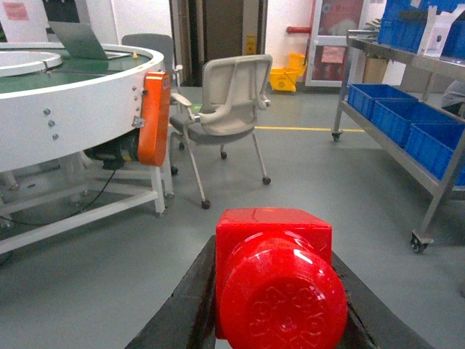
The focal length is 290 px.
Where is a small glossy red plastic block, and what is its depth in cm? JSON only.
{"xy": [281, 294], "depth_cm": 6.1}
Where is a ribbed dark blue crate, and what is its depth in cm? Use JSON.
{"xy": [431, 143], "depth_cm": 147.1}
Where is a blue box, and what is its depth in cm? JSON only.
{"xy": [364, 94], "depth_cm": 220.1}
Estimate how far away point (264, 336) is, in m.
0.062
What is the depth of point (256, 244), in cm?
6.9
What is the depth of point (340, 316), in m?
0.062
